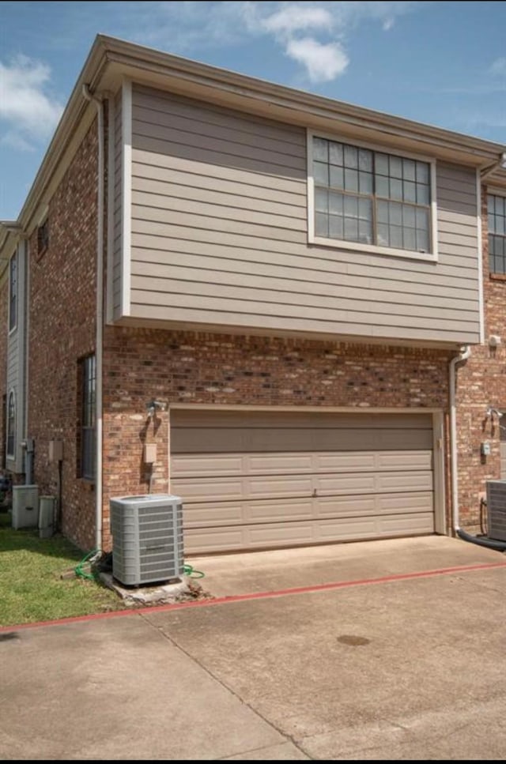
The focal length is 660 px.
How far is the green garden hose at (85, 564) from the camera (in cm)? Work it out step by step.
Endpoints: (91, 551), (91, 580)
Actual span ≈ 36.2 cm
Apparent span = 580 - 551 = 29 px
Distance from the camera = focal length · actual span / apparent span = 660 · 36.2 / 29 = 823.9 cm
